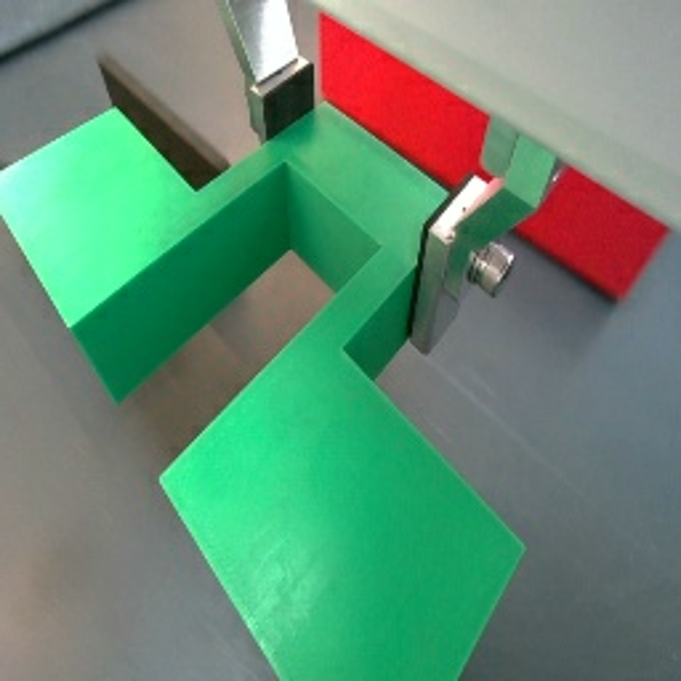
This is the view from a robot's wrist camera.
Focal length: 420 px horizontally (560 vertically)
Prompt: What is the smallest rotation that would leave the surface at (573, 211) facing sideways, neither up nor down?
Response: approx. 1°

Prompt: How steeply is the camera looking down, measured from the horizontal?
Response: approx. 55°

